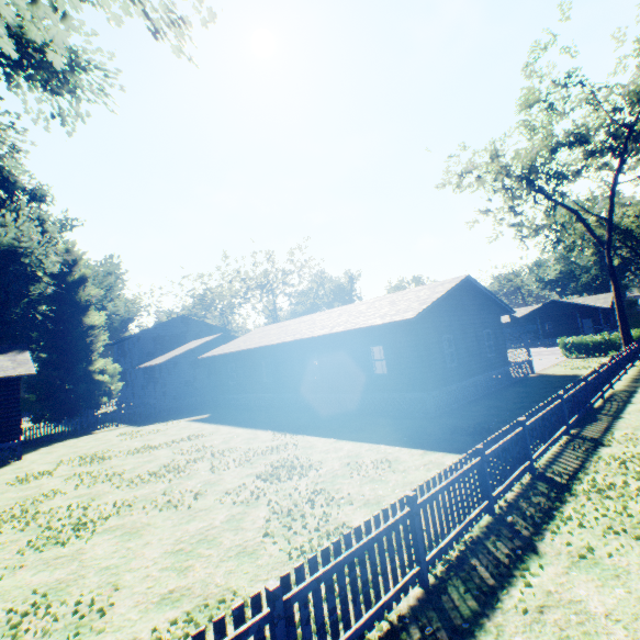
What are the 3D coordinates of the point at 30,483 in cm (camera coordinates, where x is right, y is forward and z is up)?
(-1132, 1387, -638)

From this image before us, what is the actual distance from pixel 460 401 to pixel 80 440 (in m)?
23.3

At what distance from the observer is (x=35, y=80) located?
19.7 meters

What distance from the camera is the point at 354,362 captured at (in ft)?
63.1

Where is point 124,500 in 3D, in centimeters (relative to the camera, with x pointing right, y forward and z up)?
(-580, 1057, -534)

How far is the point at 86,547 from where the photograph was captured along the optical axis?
788 centimetres

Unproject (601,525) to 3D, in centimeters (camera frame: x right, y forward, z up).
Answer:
(481, 615, -351)

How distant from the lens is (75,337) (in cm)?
2806

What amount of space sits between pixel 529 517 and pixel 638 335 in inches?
1243

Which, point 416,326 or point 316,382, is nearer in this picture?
point 416,326

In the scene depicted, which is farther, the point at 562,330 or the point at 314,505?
the point at 562,330

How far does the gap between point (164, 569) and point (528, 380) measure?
2310 cm

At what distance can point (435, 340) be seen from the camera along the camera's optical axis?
676 inches

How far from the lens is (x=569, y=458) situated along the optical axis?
924cm

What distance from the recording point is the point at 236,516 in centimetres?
842

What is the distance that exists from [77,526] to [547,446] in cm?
1248

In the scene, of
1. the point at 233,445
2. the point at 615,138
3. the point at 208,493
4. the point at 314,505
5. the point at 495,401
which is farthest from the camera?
the point at 615,138

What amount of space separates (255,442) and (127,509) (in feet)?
20.9

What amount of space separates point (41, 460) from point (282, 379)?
44.2 ft

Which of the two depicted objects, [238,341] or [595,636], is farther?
[238,341]

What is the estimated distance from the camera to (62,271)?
2841 cm

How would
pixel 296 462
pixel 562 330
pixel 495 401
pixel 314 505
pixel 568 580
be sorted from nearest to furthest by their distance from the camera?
pixel 568 580 → pixel 314 505 → pixel 296 462 → pixel 495 401 → pixel 562 330

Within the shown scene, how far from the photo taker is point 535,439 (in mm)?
9233
